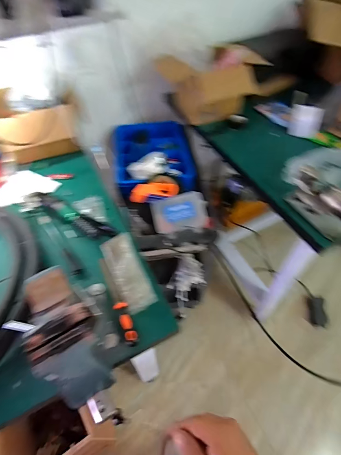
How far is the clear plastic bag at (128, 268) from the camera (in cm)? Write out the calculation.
Edges: (111, 238), (143, 310)
True size ≈ 20.9 cm
Size in pixels = √((143 − 111)² + (310 − 238)²) = 79 px
Focal length ≈ 270 px
Distance from the camera = focal length × true size ÷ size in pixels = 270 × 20.9 ÷ 79 = 71.4 cm
